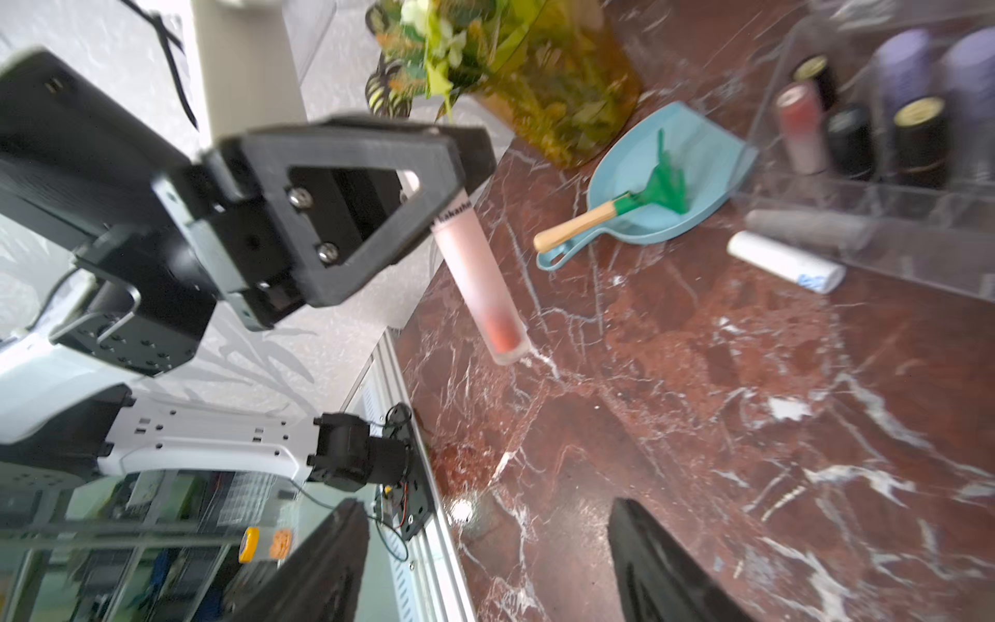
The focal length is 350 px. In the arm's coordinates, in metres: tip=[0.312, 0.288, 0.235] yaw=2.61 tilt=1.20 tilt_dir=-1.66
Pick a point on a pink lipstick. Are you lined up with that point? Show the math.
Pink lipstick: at (479, 274)
Where the gripper would land if lowered vertically: (749, 528)
Gap right in the picture ≈ -0.007 m
Gap up in the picture ≈ 0.078 m
Picture right, in the arm's axes = (cos(yaw), sin(yaw)) = (cos(2.61), sin(2.61)) = (-0.862, 0.507)
Picture up, in the arm's axes = (-sin(yaw), cos(yaw)) = (-0.507, -0.862)
Move = gap right × picture right + gap up × picture up = -0.007 × (-0.862, 0.507) + 0.078 × (-0.507, -0.862) = (-0.034, -0.071) m
Target = tip + move = (0.312, 0.288) + (-0.034, -0.071) = (0.278, 0.217) m
Length of the move = √((-0.034)² + (-0.071)²) = 0.079 m
Lined up (within 0.02 m)? 0.079 ≥ 0.02, so no
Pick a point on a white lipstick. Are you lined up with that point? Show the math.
White lipstick: at (783, 260)
Where the gripper would land if lowered vertically: (749, 528)
Gap right in the picture ≈ 0.075 m
Gap up in the picture ≈ 0.151 m
Picture right, in the arm's axes = (cos(yaw), sin(yaw)) = (cos(2.61), sin(2.61)) = (-0.862, 0.507)
Picture up, in the arm's axes = (-sin(yaw), cos(yaw)) = (-0.507, -0.862)
Move = gap right × picture right + gap up × picture up = 0.075 × (-0.862, 0.507) + 0.151 × (-0.507, -0.862) = (-0.141, -0.092) m
Target = tip + move = (0.312, 0.288) + (-0.141, -0.092) = (0.171, 0.196) m
Length of the move = √((-0.141)² + (-0.092)²) = 0.168 m
Lined up (within 0.02 m)? 0.168 ≥ 0.02, so no
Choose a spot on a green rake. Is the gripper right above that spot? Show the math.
Green rake: at (655, 189)
Where the gripper would land if lowered vertically: (749, 528)
Gap right in the picture ≈ 0.012 m, ignoring height (the point only appears left of the landing spot because of the viewpoint)
Gap up in the picture ≈ 0.274 m
Picture right, in the arm's axes = (cos(yaw), sin(yaw)) = (cos(2.61), sin(2.61)) = (-0.862, 0.507)
Picture up, in the arm's axes = (-sin(yaw), cos(yaw)) = (-0.507, -0.862)
Move = gap right × picture right + gap up × picture up = 0.012 × (-0.862, 0.507) + 0.274 × (-0.507, -0.862) = (-0.149, -0.230) m
Target = tip + move = (0.312, 0.288) + (-0.149, -0.230) = (0.163, 0.058) m
Length of the move = √((-0.149)² + (-0.230)²) = 0.274 m
Lined up (within 0.02 m)? 0.274 ≥ 0.02, so no
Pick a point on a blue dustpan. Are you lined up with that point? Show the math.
Blue dustpan: at (699, 156)
Where the gripper would land if lowered vertically: (749, 528)
Gap right in the picture ≈ 0.054 m, ignoring height (the point only appears left of the landing spot because of the viewpoint)
Gap up in the picture ≈ 0.288 m
Picture right, in the arm's axes = (cos(yaw), sin(yaw)) = (cos(2.61), sin(2.61)) = (-0.862, 0.507)
Picture up, in the arm's axes = (-sin(yaw), cos(yaw)) = (-0.507, -0.862)
Move = gap right × picture right + gap up × picture up = 0.054 × (-0.862, 0.507) + 0.288 × (-0.507, -0.862) = (-0.193, -0.221) m
Target = tip + move = (0.312, 0.288) + (-0.193, -0.221) = (0.119, 0.067) m
Length of the move = √((-0.193)² + (-0.221)²) = 0.293 m
Lined up (within 0.02 m)? 0.293 ≥ 0.02, so no
